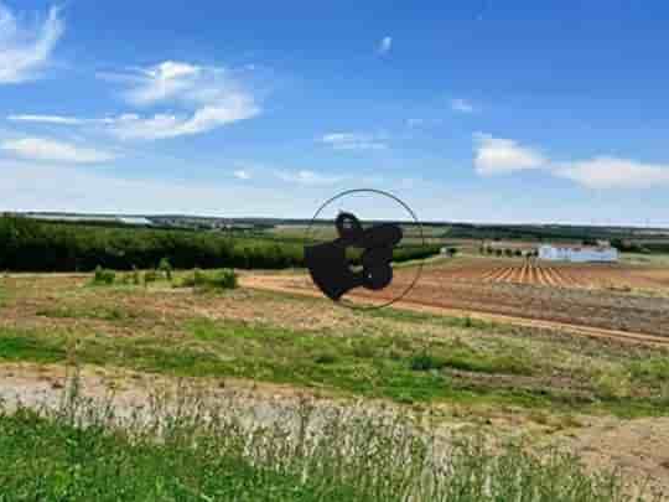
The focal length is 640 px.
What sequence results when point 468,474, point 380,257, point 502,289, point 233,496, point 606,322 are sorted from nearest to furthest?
point 233,496 → point 468,474 → point 380,257 → point 606,322 → point 502,289

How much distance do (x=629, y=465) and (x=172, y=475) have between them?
6214mm

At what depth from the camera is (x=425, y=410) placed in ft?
34.1

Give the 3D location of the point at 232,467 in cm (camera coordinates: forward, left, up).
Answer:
(451, 71, -151)

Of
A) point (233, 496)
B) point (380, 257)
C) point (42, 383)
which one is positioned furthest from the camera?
point (42, 383)

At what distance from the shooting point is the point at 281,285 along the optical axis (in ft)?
125

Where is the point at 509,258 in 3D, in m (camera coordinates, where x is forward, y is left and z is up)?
(77.00, -21.29, -0.91)

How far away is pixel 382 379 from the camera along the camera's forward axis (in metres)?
12.8

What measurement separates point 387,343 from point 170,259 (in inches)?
1407

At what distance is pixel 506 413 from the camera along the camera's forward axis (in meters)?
10.7

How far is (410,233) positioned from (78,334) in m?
11.8

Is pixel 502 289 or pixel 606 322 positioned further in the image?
pixel 502 289

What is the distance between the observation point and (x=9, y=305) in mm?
21145

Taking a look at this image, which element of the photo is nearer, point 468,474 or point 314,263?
point 468,474

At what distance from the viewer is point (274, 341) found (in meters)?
17.7

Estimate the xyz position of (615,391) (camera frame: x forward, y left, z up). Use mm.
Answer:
(12773, -5692, -2842)

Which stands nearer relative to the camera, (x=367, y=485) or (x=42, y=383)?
(x=367, y=485)

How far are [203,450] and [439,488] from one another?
5.71ft

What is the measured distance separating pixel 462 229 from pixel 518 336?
31.6 feet

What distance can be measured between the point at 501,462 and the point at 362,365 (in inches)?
373

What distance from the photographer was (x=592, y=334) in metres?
23.6

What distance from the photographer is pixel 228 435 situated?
5.11 m

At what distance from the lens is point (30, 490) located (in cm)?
351
